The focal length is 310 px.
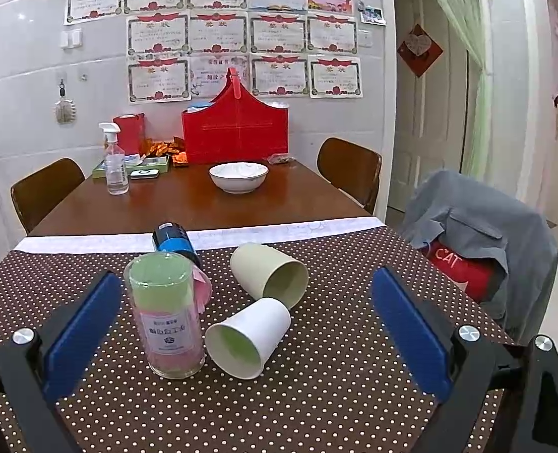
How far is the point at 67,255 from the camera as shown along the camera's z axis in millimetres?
507

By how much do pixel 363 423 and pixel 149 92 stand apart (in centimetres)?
134.3

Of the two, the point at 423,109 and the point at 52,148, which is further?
the point at 423,109

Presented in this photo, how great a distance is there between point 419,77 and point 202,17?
1754mm

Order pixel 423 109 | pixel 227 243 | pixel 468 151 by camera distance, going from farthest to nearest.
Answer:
pixel 423 109 > pixel 468 151 > pixel 227 243

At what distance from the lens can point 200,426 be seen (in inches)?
10.10

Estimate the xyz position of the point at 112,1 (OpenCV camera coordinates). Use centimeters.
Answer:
(-70.6, -95.5, 93.1)

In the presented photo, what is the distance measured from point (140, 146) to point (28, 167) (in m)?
0.637

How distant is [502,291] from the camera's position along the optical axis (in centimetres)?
51.1

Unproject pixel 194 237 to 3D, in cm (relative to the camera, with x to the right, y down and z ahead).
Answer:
(-16.9, 2.3, 61.3)

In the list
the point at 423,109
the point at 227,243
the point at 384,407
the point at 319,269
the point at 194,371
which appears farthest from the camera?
the point at 423,109

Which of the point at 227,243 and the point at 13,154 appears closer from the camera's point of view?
the point at 227,243

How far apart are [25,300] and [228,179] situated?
0.582m

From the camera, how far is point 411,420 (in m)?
0.256

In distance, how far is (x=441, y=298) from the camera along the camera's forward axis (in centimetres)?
43.0

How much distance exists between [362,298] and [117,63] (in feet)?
4.237

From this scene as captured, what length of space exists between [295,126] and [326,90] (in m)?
0.233

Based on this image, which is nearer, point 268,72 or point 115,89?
point 115,89

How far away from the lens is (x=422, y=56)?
194.9 centimetres

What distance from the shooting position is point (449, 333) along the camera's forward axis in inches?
3.05

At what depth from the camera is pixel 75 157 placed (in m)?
1.177

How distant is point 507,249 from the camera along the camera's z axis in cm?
55.8

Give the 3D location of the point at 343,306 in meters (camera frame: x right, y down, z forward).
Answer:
(0.093, 0.116, 0.435)
